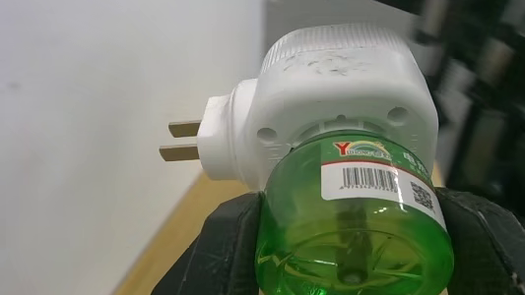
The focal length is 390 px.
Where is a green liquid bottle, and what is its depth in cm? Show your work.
Location: (353, 250)
Opposite edges: (260, 227), (443, 227)
Apparent span = 443 − 260 = 183 px
True span ≈ 3.8 cm
Depth = focal length × true span ÷ apparent span = 390 × 3.8 ÷ 183 = 8.1 cm
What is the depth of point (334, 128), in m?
0.098
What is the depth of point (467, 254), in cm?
7.7
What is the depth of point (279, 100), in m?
0.096
